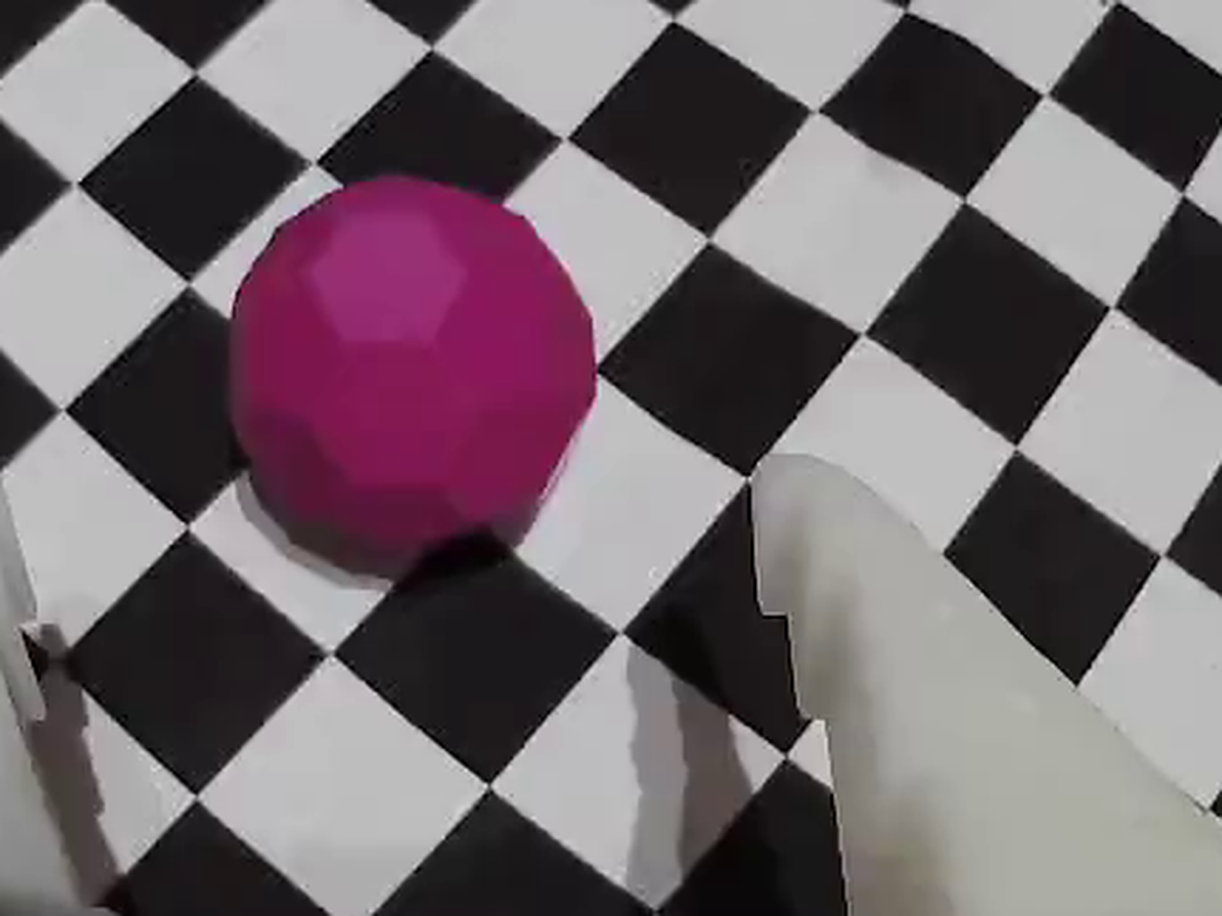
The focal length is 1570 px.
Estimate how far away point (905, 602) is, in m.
0.094
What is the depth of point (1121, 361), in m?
0.160
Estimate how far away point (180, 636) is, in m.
0.144
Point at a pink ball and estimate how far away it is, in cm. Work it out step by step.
Position in the image: (409, 327)
Edges: (413, 180), (413, 548)
Span in pixels = 548 - 180 = 368 px
True span ≈ 3.2 cm
Depth = focal length × true span / span in pixels = 1570 × 3.2 / 368 = 13.7 cm
